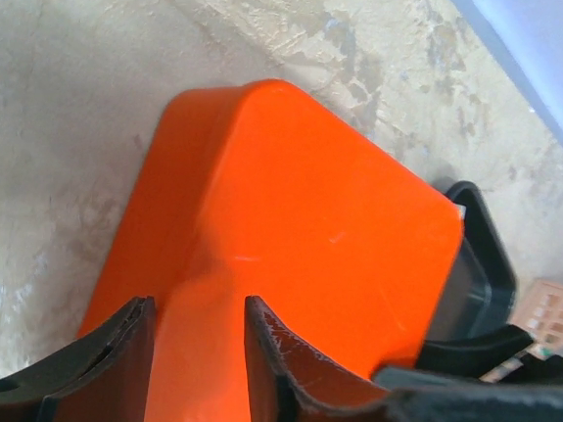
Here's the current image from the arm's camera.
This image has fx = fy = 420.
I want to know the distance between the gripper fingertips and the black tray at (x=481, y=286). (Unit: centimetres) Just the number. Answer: 43.8
